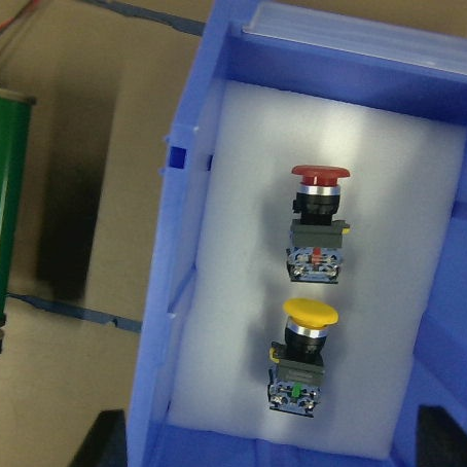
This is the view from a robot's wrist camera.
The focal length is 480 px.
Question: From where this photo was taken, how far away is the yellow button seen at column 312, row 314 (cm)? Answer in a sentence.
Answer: Along the camera's viewing axis, the yellow button seen at column 312, row 314 is 32.9 cm out.

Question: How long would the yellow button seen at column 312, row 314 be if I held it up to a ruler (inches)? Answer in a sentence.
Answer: The real-world length of the yellow button seen at column 312, row 314 comes to approximately 1.5 in.

